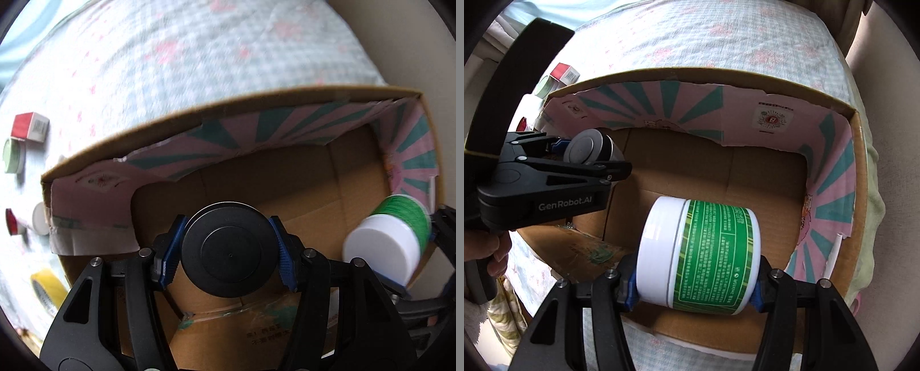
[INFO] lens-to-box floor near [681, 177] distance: 169 mm.
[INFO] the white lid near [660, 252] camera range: 74 mm.
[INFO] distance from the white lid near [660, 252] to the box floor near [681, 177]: 103 mm.
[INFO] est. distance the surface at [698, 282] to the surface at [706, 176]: 107 mm.
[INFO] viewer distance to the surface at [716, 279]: 70 mm.
